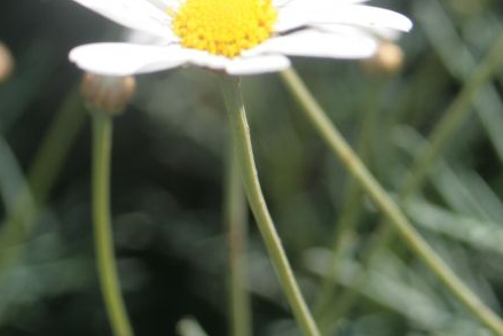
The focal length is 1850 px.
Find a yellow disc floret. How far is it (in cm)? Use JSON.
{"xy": [225, 20], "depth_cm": 23.4}
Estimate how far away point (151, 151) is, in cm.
38.2
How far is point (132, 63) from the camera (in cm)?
21.4
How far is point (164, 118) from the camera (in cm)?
37.5
